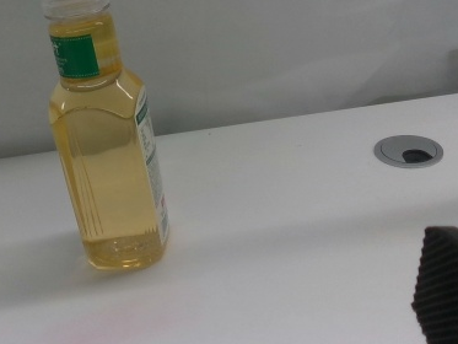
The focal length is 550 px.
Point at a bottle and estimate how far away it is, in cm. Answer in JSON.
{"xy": [98, 109], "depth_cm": 33.1}
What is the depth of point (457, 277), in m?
0.103
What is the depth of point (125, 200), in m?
0.366
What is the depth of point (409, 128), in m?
0.529
